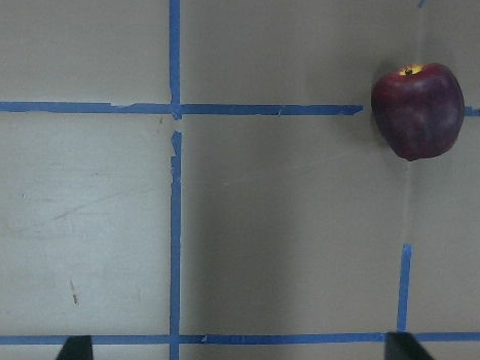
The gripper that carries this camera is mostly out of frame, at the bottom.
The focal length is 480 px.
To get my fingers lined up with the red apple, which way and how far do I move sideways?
Roughly 0.174 m to the right.

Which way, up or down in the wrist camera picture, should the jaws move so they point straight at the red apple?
Up, in the image.

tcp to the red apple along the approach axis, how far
Estimated 0.260 m.

